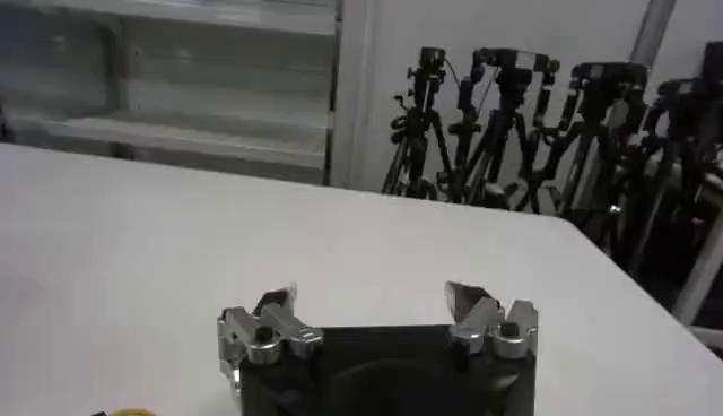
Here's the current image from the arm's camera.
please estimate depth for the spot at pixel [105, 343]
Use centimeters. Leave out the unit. 27
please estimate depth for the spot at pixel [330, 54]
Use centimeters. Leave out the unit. 134
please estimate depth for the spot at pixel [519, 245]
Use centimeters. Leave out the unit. 51
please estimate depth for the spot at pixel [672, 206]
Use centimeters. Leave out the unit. 111
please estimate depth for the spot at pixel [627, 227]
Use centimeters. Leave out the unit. 119
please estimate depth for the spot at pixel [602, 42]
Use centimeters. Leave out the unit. 144
